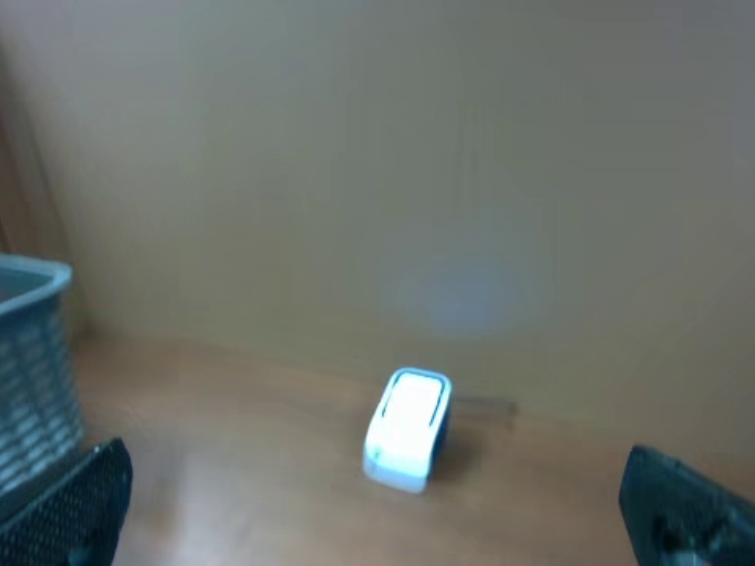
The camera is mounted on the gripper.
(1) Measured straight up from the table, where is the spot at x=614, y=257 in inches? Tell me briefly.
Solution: It's 11.1 in up.
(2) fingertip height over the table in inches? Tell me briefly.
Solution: The tips are 17.4 in up.
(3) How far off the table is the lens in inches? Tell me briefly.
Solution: It's 20.2 in up.
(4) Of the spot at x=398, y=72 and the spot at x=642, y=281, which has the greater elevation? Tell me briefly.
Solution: It's the spot at x=398, y=72.
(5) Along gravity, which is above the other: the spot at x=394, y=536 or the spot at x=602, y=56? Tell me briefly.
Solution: It's the spot at x=602, y=56.
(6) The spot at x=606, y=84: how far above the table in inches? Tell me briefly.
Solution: Its height is 19.0 in.
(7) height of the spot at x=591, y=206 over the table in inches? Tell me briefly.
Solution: Its height is 13.6 in.
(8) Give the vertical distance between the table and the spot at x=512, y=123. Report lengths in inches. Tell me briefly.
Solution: Its height is 17.3 in.
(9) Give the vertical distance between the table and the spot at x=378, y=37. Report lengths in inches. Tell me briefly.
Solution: It's 21.3 in up.
